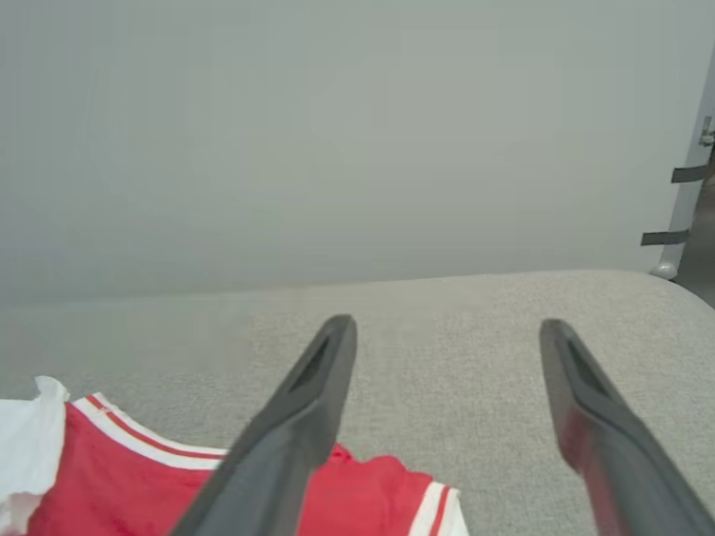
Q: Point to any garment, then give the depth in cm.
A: <108, 507>, 24.2 cm
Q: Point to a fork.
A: Not visible
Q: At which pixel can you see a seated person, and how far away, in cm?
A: Can't see any seated person
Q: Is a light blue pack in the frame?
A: No
